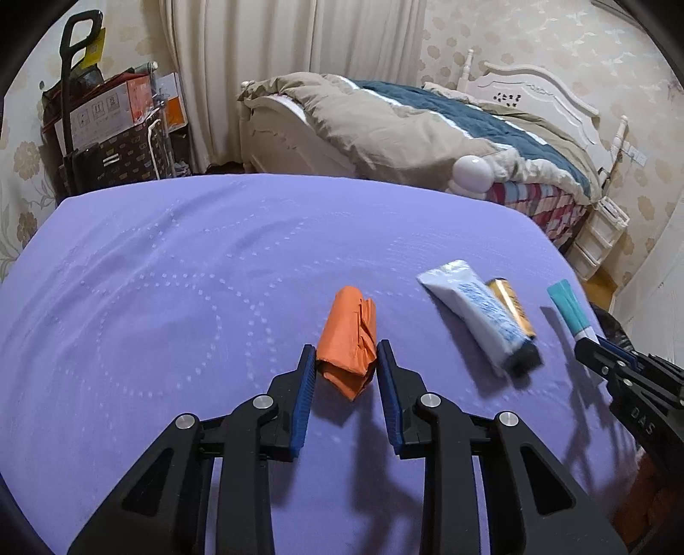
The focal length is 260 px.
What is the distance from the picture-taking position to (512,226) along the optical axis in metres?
0.264

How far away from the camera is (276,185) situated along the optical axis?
266 mm

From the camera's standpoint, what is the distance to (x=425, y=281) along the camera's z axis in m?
0.185

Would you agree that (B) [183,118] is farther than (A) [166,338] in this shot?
Yes

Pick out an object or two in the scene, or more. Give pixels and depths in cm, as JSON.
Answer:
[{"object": "counter", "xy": [171, 265], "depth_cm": 17.4}, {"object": "crumpled orange wrapper", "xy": [349, 337], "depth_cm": 11.5}]

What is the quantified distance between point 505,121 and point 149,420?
2031mm

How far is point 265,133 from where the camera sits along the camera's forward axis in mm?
1037

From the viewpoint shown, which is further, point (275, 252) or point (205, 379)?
point (275, 252)

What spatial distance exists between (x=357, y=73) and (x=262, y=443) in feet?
7.461

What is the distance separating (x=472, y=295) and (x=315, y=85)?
0.928 meters

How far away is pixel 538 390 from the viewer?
5.15 inches

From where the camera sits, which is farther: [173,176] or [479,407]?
[173,176]

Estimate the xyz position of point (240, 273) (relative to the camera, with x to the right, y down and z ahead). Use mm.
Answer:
(-75, -10, 176)

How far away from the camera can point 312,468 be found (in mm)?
101

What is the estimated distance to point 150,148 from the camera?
25.61 inches

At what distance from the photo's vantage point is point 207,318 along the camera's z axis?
0.149 m

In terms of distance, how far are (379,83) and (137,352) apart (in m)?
1.448

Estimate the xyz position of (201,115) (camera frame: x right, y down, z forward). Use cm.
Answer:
(-92.7, -110.1, 122.6)
